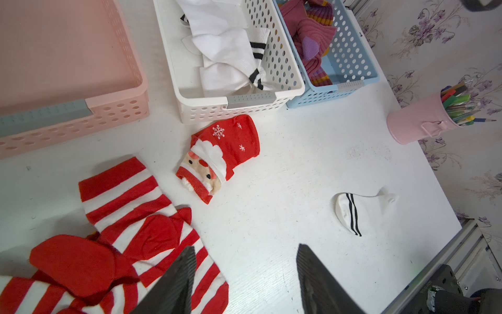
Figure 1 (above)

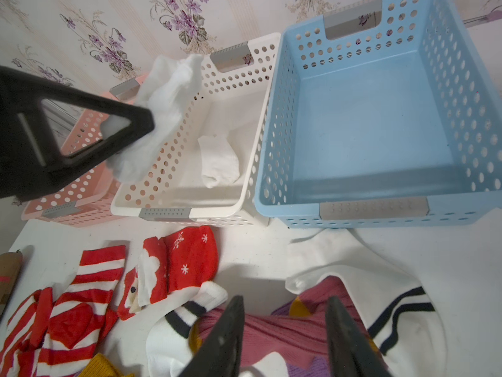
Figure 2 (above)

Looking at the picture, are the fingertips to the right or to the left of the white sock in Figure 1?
left

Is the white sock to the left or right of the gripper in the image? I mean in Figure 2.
left

